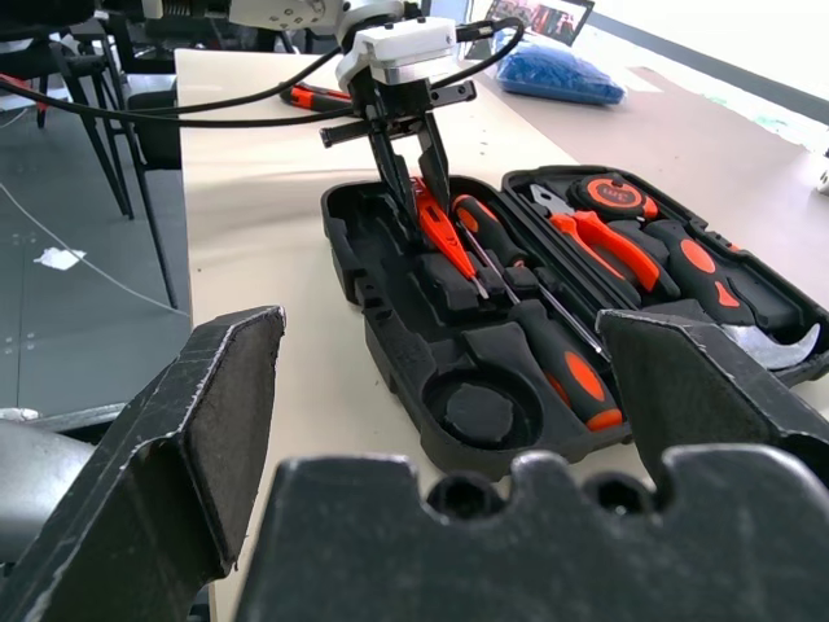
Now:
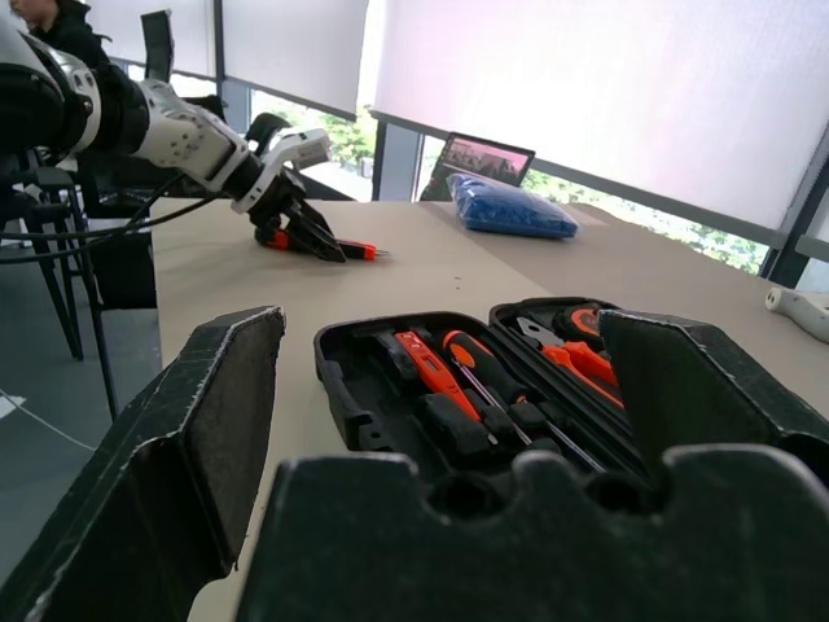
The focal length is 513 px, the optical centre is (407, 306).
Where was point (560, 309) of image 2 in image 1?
[578, 177]
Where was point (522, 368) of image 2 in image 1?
[526, 235]
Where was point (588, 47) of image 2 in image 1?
out of view
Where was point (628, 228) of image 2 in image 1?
[683, 96]
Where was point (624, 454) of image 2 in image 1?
hidden
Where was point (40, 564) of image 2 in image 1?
on the gripper
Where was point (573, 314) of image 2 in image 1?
[590, 183]
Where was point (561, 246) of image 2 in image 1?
[603, 113]
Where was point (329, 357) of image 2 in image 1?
[335, 214]
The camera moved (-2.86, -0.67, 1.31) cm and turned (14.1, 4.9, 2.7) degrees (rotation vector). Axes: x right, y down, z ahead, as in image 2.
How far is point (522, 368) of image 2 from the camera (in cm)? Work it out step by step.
In image 1: (526, 235)
Lens distortion: small
Corrected for the turn = (526, 235) rotated by (-14.1, -4.9, -2.7) degrees = (479, 358)
Shift in x = 479 - 522 = -43 px
Pixels from centre = 479 - 407 = 72 px
Depth = (focal length · move right - pixels from centre · move ahead) / shift = (513 · (-2.86) - 72 · 1.31) / (-43) = (-1467.18 - 94.32) / (-43) = -1561.5 / (-43) = 36.3 cm
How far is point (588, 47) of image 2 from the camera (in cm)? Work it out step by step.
In image 1: out of view, so can't triangulate
Estimated depth ≈ 101.9 cm
